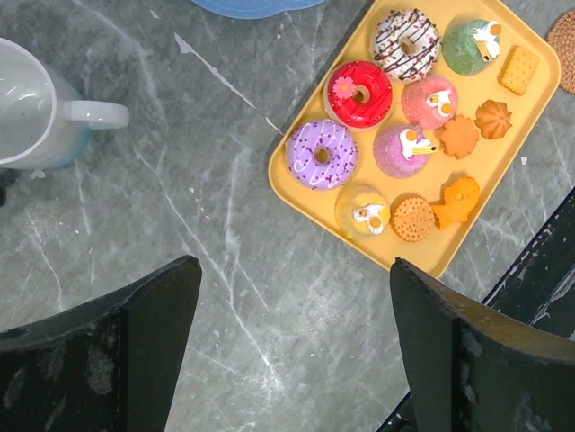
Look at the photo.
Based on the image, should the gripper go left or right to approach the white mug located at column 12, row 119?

left

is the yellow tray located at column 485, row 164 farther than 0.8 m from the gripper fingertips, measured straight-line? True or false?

false

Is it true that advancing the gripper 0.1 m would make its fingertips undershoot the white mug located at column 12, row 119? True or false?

true

